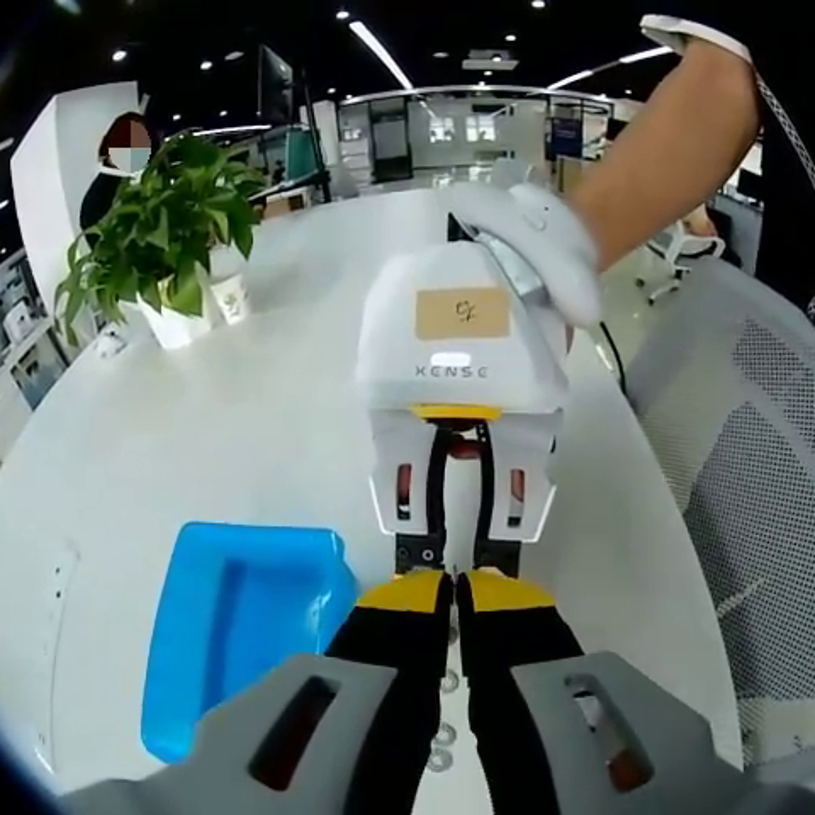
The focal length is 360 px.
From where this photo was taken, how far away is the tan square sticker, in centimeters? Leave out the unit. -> 9.2
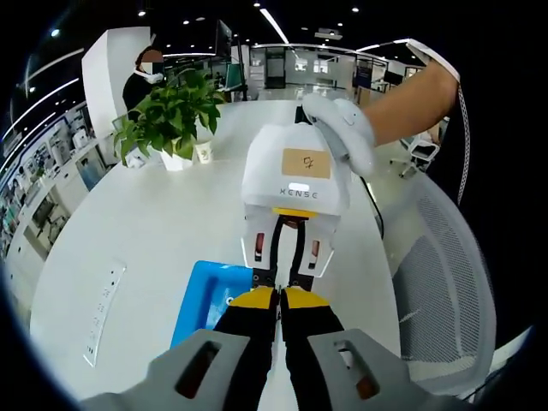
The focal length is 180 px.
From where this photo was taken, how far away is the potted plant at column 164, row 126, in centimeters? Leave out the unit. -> 42.9
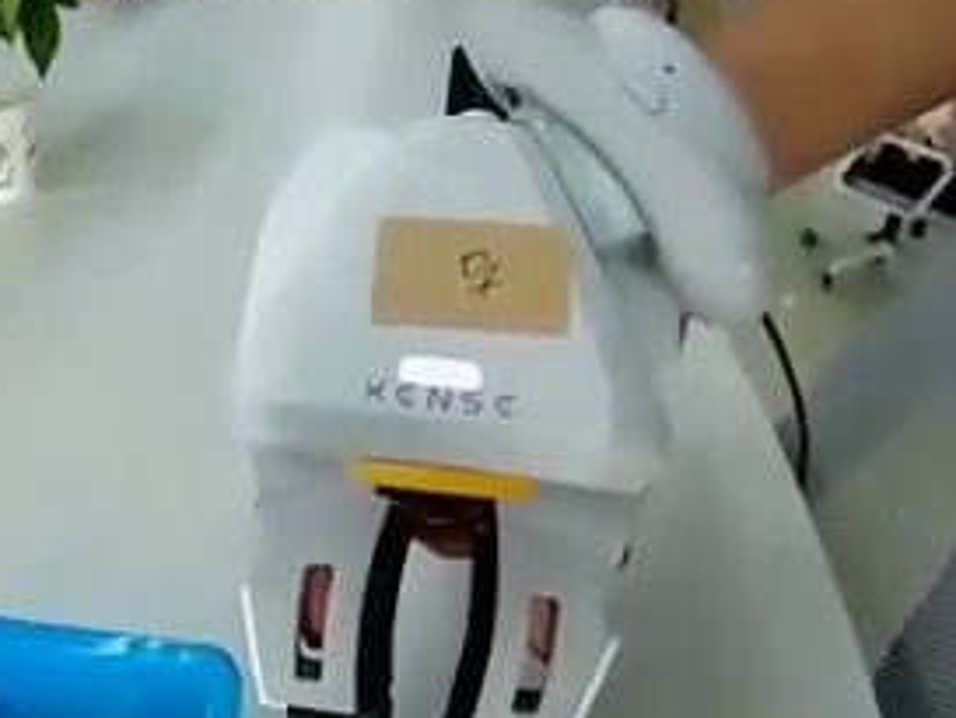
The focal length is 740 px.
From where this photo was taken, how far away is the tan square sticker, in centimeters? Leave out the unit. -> 9.4
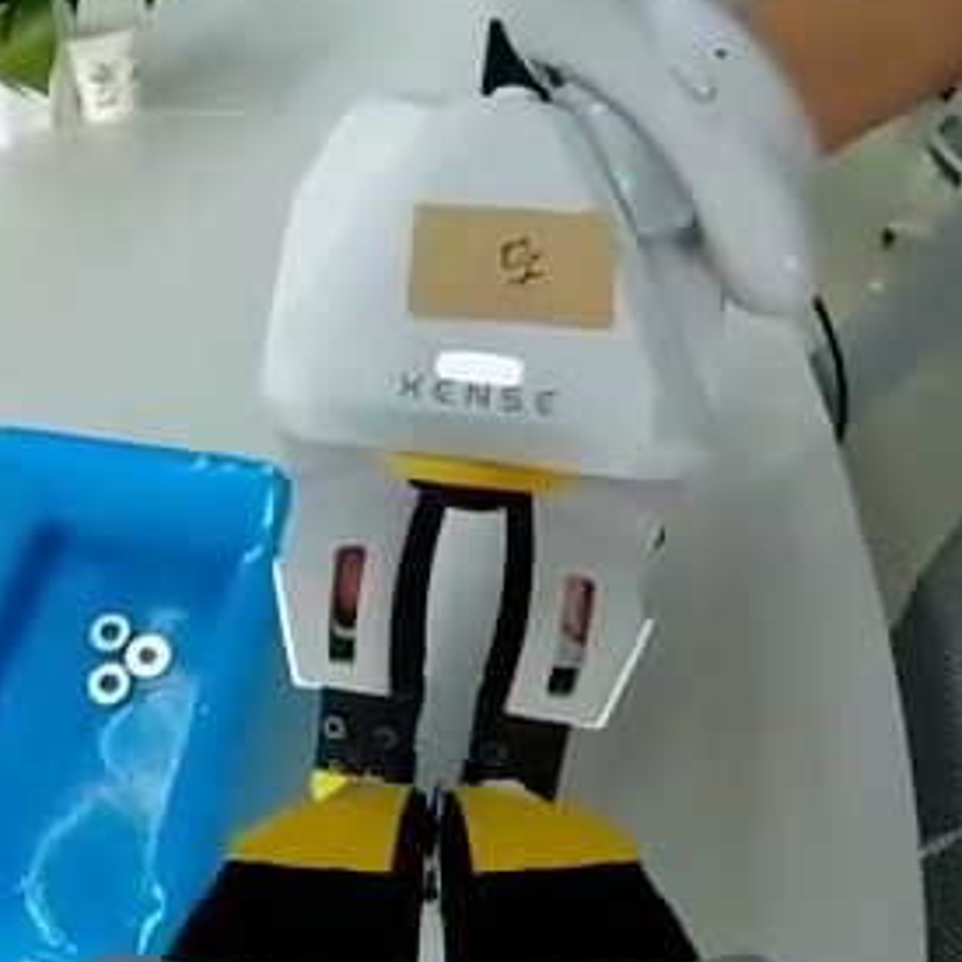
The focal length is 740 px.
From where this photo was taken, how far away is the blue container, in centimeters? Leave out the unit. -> 18.6
